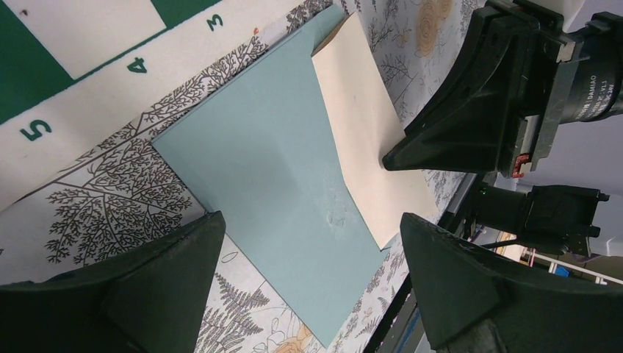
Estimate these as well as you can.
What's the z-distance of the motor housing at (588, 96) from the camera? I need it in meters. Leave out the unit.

0.184

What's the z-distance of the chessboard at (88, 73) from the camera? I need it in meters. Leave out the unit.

0.102

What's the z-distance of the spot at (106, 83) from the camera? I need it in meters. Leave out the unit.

0.106

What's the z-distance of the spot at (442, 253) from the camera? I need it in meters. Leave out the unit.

0.099

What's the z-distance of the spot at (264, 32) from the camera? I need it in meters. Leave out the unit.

0.149

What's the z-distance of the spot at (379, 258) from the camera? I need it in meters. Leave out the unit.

0.296

